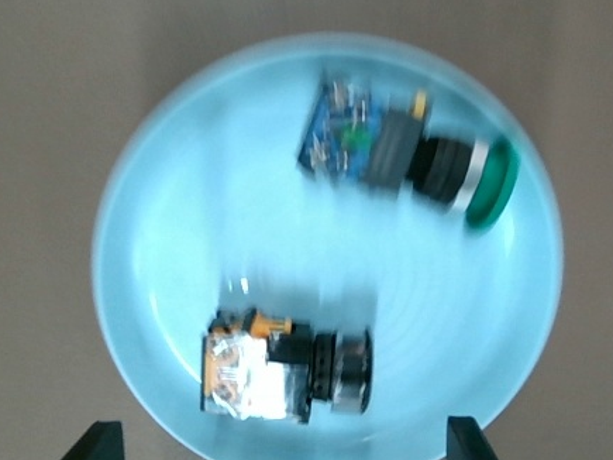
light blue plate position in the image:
(150, 247)
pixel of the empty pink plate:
Not in the image.
